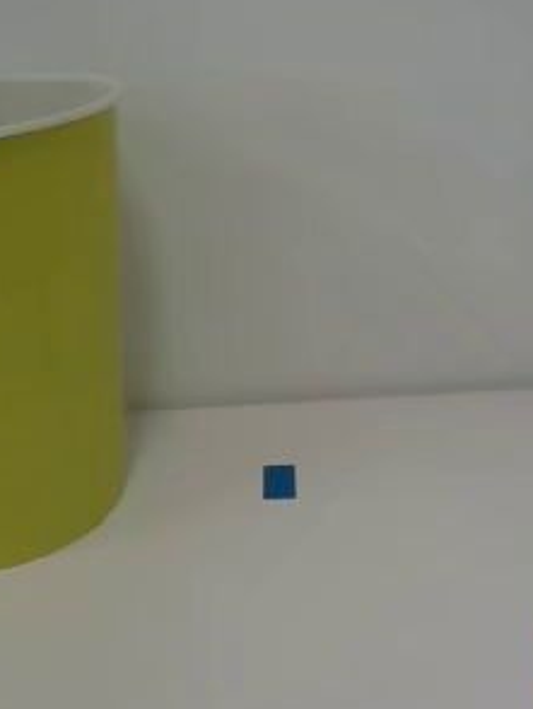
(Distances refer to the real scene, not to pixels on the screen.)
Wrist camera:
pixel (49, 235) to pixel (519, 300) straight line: 320 mm.
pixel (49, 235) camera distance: 434 mm.
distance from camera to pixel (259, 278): 622 mm.
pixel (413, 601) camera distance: 443 mm.
